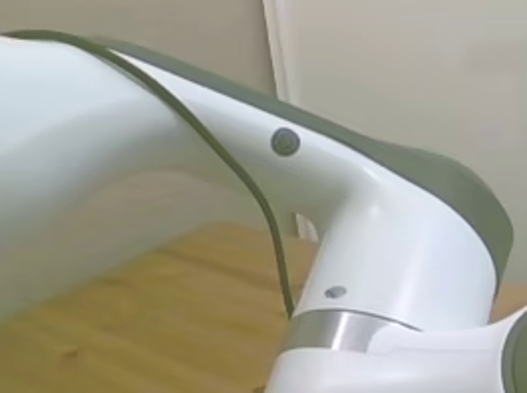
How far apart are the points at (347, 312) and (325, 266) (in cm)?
3.6
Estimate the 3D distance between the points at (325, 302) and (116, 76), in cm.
14.1
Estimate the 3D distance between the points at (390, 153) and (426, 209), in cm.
3.6
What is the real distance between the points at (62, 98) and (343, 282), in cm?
15.1
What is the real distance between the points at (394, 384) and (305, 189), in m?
0.116
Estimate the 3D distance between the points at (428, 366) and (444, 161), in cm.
11.7
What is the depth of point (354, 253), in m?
0.375
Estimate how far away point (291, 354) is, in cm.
35.6
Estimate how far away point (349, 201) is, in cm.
39.7
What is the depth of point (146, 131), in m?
0.352
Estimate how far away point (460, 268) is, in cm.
37.2
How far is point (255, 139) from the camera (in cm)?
37.8
